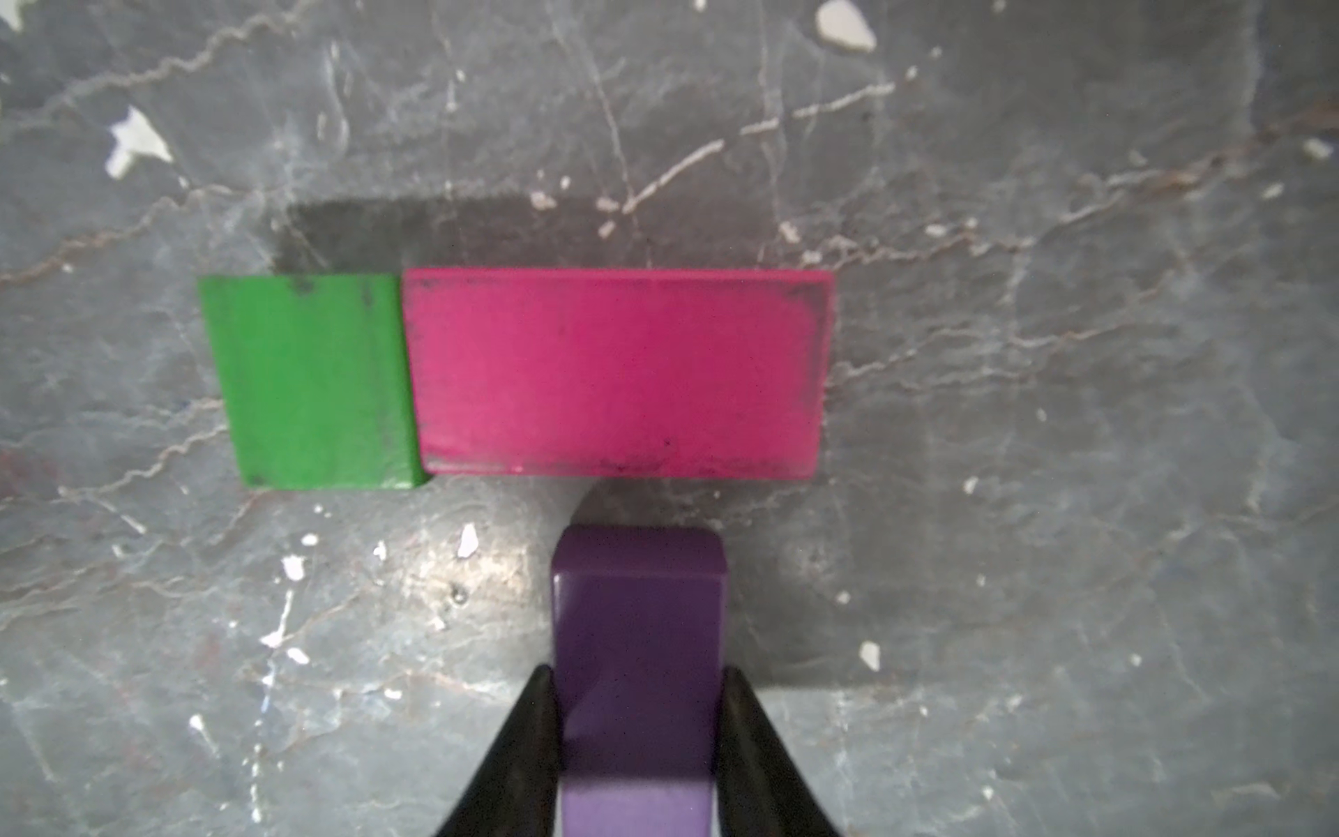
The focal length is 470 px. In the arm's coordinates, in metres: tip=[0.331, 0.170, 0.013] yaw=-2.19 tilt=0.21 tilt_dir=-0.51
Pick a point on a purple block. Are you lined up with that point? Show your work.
Purple block: pixel (637, 600)
Where the gripper would land: (648, 687)
Offset right in the image ≈ -0.001 m
Offset up in the image ≈ 0.026 m
Image right, in the arm's axes = (cos(yaw), sin(yaw)) = (cos(-2.19), sin(-2.19)) = (-0.580, -0.814)
Image up, in the arm's axes = (-sin(yaw), cos(yaw)) = (0.814, -0.580)
Move = offset right × image right + offset up × image up = -0.001 × (-0.580, -0.814) + 0.026 × (0.814, -0.580) = (0.022, -0.014) m
Goal = tip + move = (0.331, 0.170) + (0.022, -0.014) = (0.353, 0.156) m
Distance to move = √(0.022² + (-0.014)²) = 0.026 m
Lined up (within 0.02 m)? 0.026 ≥ 0.02, so no
